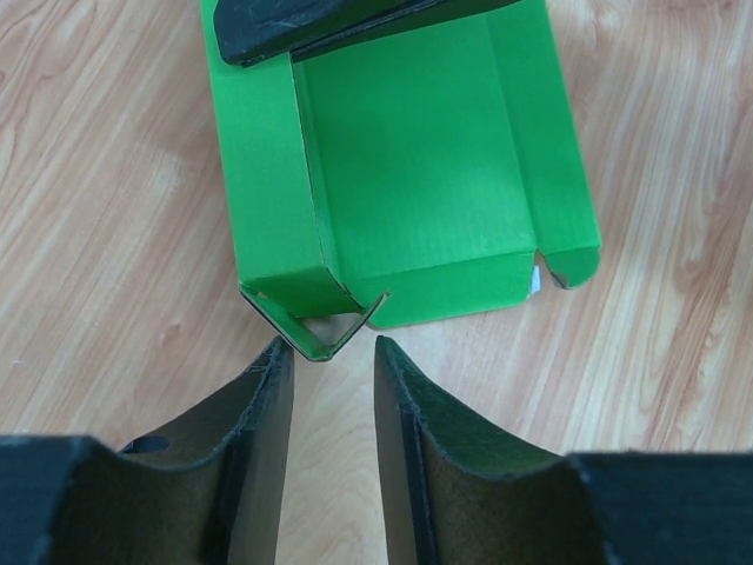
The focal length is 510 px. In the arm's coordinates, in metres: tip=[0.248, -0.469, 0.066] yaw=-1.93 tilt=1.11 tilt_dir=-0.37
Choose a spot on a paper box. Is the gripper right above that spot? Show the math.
Paper box: pixel (406, 181)
Going straight down, the gripper lands at: (329, 359)
Error right in the picture ≈ 0.031 m
Error up in the picture ≈ 0.074 m
Picture right, in the arm's axes = (cos(yaw), sin(yaw)) = (cos(-1.93), sin(-1.93)) = (-0.352, -0.936)
Picture up, in the arm's axes = (-sin(yaw), cos(yaw)) = (0.936, -0.352)
Move = error right * picture right + error up * picture up = 0.031 * (-0.352, -0.936) + 0.074 * (0.936, -0.352) = (0.058, -0.055) m
Goal = tip + move = (0.248, -0.469) + (0.058, -0.055) = (0.306, -0.524) m
Distance to move = sqrt(0.058^2 + (-0.055)^2) = 0.080 m
Lined up (within 0.02 m)? 0.080 >= 0.02, so no
